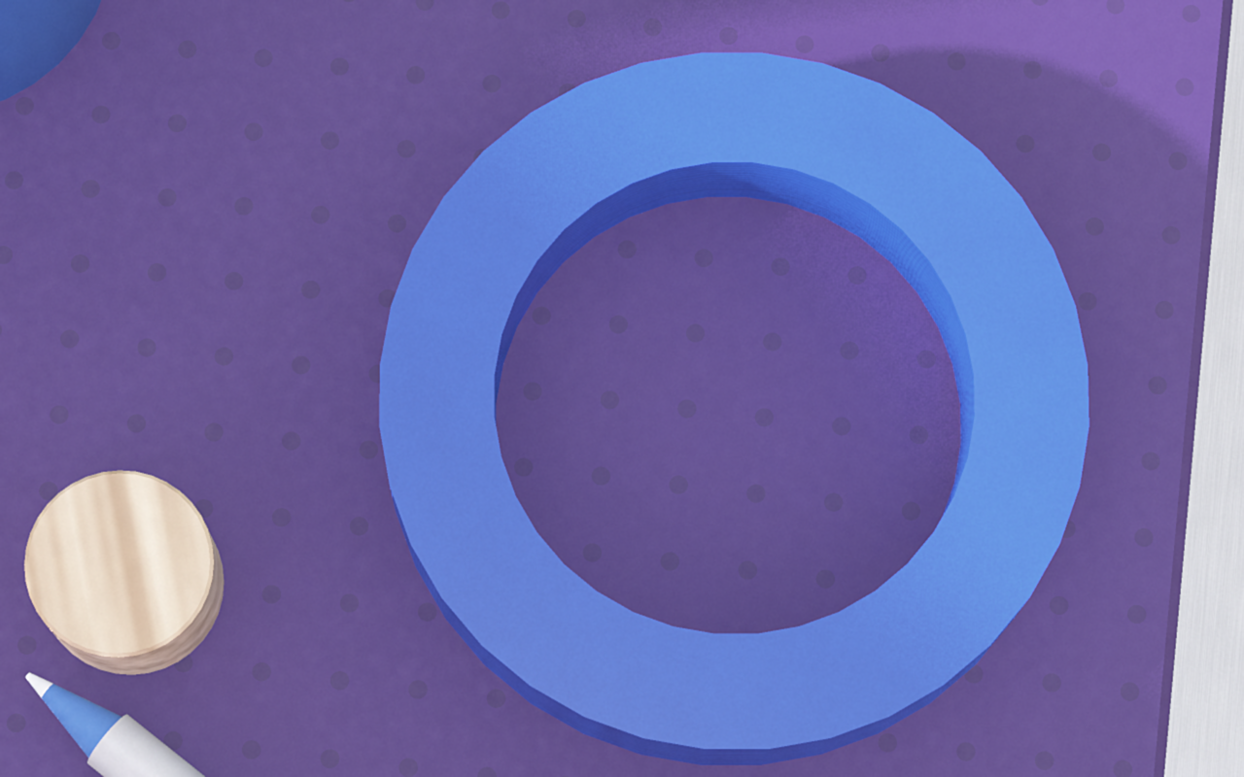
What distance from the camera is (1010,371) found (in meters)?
0.692

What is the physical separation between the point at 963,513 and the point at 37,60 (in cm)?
16.6

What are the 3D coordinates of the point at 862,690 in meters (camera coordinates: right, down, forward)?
(0.037, 0.047, 0.682)

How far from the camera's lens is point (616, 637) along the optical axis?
68.3 cm

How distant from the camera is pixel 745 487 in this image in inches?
28.06

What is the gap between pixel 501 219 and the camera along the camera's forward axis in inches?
27.40

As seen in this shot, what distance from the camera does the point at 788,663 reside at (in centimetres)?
68.3

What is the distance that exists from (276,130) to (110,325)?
4.2 cm

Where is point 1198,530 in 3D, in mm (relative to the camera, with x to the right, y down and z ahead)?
(182, 45, 1386)

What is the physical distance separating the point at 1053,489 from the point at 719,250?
2.82 inches

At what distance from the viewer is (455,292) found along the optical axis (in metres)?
0.693

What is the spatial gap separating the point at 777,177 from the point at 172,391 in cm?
10.4

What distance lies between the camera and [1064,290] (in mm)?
695

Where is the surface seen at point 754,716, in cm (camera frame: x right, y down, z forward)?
(2.1, 5.1, 68.1)

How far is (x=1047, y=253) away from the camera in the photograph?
696mm

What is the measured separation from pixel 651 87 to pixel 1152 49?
0.088 m

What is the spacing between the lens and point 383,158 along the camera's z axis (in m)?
0.722

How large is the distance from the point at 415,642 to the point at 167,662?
0.040 m
